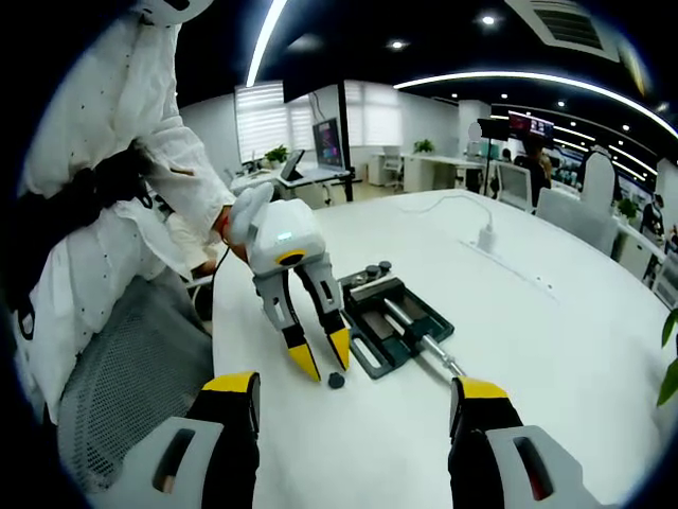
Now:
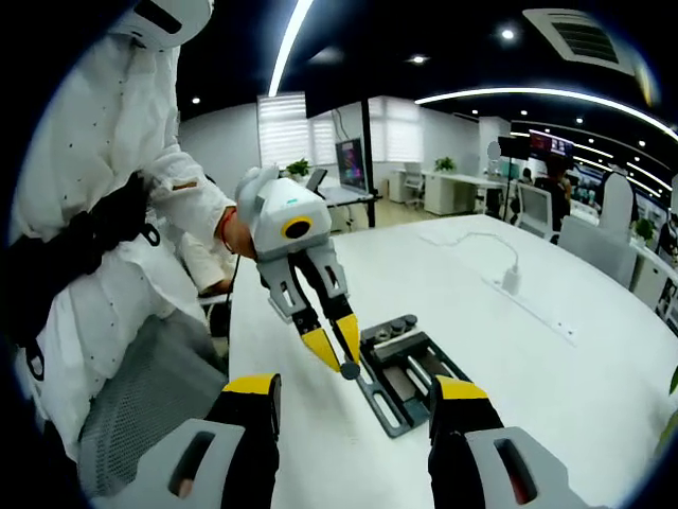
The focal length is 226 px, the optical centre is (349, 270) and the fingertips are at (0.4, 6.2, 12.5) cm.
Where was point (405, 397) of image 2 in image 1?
[383, 336]
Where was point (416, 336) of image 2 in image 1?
[391, 281]
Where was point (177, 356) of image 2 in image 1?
[161, 315]
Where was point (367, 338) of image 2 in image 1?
[344, 285]
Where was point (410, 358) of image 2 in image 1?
[387, 301]
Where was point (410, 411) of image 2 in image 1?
[390, 350]
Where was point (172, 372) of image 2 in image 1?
[156, 331]
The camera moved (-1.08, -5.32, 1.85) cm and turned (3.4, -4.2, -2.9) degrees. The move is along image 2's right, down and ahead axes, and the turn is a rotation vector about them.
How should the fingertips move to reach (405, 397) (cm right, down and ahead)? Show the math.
Same point in image 1: (383, 336)
Lens distortion: too large to triangulate
Depth ≈ 23.0 cm
Right of the camera ≈ 6.6 cm
Down from the camera ≈ 14.9 cm
Offset = (right, down, depth) - fingertips = (6.6, 14.9, 23.0) - (0.4, 6.2, 12.5) = (6.2, 8.7, 10.5) cm
If I closed now, would that point be between the fingertips? no
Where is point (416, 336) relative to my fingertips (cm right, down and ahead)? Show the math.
Same point in image 1: (391, 281)
Lens distortion: too large to triangulate
Depth ≈ 29.1 cm
Right of the camera ≈ 9.3 cm
Down from the camera ≈ 9.1 cm
Offset = (right, down, depth) - fingertips = (9.3, 9.1, 29.1) - (0.4, 6.2, 12.5) = (8.9, 2.9, 16.6) cm
If I closed now, would that point be between the fingertips? no
